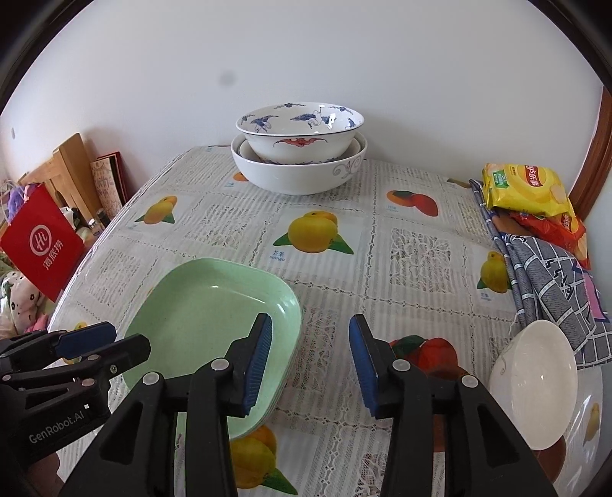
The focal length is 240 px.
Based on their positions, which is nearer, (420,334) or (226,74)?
(420,334)

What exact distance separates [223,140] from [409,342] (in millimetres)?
503

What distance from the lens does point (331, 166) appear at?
0.254 meters

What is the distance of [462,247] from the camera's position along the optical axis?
26.1 centimetres

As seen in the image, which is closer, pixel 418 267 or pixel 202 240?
pixel 418 267

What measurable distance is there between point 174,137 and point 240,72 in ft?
0.772

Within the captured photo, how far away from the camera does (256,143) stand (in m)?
0.262

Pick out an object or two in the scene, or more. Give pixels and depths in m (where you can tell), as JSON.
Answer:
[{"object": "small white bowl", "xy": [536, 382]}, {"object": "nested bowls", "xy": [298, 153], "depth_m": 0.259}, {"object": "green plate", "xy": [207, 317], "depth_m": 0.193}]

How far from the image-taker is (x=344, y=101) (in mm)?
346

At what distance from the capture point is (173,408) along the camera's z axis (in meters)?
0.060

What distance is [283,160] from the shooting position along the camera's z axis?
270mm

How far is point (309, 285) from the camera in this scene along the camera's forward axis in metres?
0.231

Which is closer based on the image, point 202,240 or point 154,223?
point 202,240

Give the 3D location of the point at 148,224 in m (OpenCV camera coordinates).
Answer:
(-0.242, -0.055, 0.290)

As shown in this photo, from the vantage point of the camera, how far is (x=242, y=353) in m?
0.083

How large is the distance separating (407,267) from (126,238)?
0.385m

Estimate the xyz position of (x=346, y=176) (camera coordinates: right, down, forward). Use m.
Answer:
(0.045, -0.108, 0.285)

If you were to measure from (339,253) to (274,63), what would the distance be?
14.21 inches
